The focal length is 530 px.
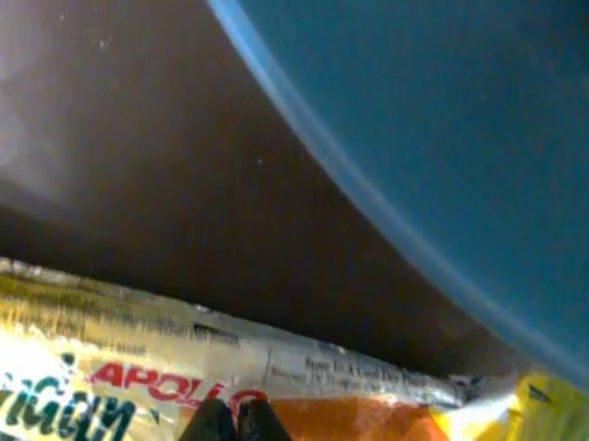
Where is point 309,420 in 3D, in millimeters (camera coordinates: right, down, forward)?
(2, 33, 87)

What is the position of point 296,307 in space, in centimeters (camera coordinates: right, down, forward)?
(0.0, 1.6, 10.1)

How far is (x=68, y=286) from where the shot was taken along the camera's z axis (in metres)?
0.085

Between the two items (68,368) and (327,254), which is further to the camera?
(327,254)

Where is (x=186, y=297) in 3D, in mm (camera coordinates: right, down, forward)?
(-20, 14, 95)

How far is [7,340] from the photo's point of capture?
78 millimetres

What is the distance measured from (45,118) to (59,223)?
0.019 meters

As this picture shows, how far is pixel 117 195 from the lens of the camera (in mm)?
95

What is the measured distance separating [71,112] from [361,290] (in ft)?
0.206

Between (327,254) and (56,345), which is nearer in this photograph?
(56,345)

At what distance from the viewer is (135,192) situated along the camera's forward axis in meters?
0.095

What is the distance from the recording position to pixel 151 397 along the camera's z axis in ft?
0.274

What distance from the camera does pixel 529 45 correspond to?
0.307ft

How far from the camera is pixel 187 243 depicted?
0.320 ft

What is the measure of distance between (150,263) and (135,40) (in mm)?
40

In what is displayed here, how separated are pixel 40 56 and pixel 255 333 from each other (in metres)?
0.062

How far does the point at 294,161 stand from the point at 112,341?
0.045 meters

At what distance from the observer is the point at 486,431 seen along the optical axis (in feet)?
0.300

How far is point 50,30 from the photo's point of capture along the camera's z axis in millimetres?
90

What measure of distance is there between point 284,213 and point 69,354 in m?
0.045
